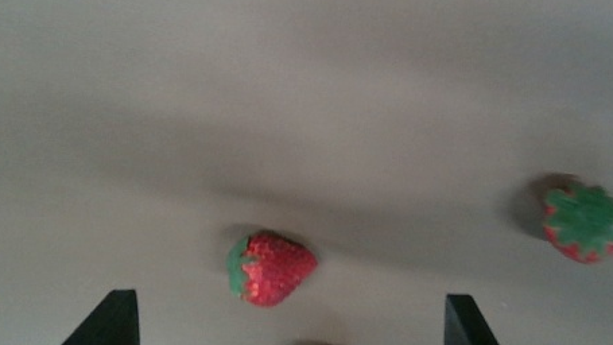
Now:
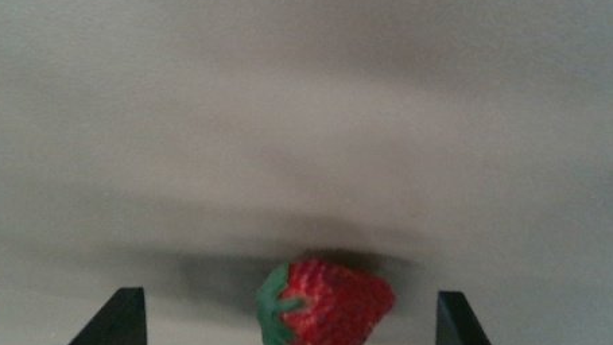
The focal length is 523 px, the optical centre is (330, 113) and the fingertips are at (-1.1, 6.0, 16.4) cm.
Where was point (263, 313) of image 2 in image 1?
[230, 264]
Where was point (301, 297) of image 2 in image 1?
[254, 255]
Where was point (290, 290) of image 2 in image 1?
[247, 251]
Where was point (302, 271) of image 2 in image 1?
[256, 241]
